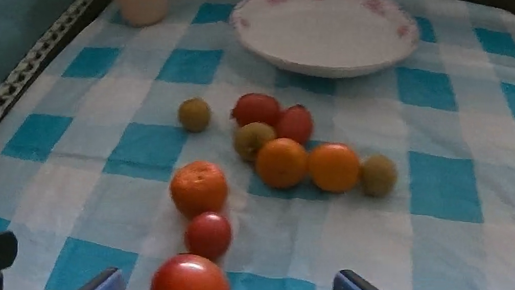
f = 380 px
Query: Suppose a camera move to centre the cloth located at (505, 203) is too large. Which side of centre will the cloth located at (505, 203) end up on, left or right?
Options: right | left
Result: left
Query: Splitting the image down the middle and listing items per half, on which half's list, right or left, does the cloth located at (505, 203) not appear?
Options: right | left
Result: left
